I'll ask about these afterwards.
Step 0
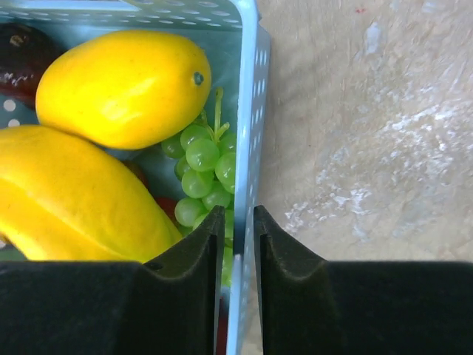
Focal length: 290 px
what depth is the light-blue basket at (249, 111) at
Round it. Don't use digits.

Twelve centimetres.

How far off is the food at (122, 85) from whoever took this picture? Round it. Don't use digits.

Fifteen centimetres.

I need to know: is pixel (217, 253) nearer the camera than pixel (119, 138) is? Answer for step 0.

Yes.

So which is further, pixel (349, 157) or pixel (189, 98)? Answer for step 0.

Pixel (349, 157).

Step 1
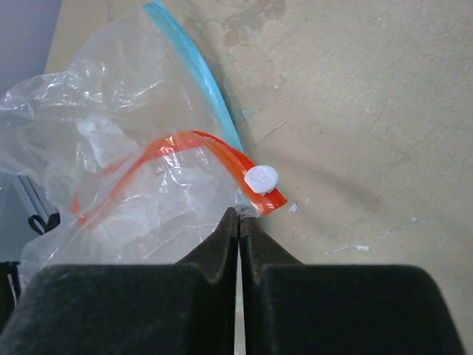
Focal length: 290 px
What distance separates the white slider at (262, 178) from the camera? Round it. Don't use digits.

Thirteen centimetres.

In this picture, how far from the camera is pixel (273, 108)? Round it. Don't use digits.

Twenty-two centimetres.

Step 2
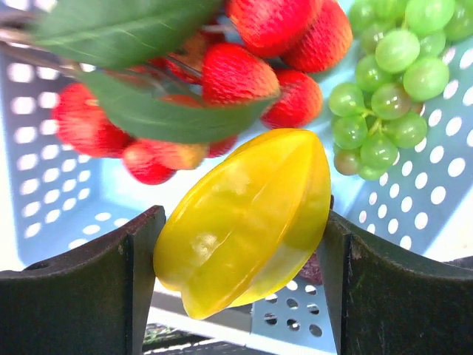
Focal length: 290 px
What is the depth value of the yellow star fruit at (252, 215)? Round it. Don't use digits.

Ten centimetres.

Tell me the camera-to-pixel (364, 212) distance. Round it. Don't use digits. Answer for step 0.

Twenty centimetres.

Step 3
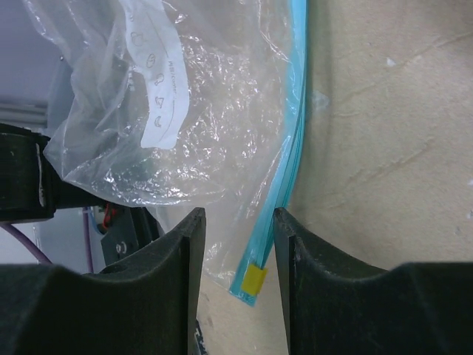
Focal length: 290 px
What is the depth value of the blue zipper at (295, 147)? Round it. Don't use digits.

Sixteen centimetres.

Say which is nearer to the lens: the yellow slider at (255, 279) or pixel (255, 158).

The yellow slider at (255, 279).

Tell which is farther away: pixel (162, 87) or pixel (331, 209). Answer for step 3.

Pixel (162, 87).

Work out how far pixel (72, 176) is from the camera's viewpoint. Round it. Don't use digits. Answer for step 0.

Sixteen centimetres.

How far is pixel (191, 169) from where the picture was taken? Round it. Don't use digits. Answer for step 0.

Eighteen centimetres.

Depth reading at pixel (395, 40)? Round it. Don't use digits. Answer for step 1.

Seventeen centimetres.

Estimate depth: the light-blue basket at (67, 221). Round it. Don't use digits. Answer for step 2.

Nineteen centimetres.

